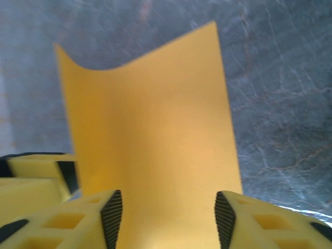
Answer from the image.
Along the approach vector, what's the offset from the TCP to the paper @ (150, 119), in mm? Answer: 90
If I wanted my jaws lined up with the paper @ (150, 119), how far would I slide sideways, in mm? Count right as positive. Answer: -15
